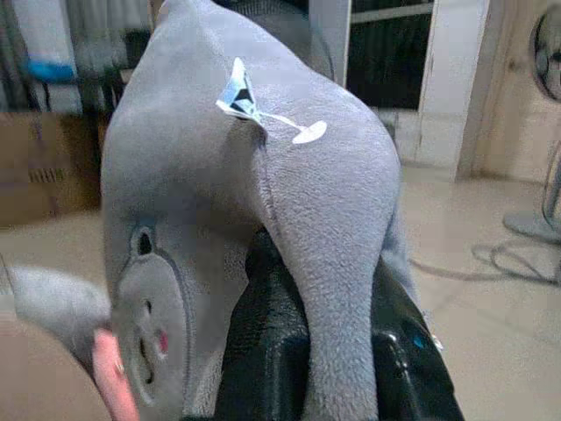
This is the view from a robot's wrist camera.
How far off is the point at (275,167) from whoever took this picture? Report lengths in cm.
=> The depth is 7.4cm.
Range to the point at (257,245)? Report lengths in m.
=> Close to 0.073m.
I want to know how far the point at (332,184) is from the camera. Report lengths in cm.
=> I'd say 7.0cm.
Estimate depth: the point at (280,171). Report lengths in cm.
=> Approximately 7.4cm.
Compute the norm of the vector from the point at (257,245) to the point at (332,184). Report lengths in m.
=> Estimated: 0.019m.
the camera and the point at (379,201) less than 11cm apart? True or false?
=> true
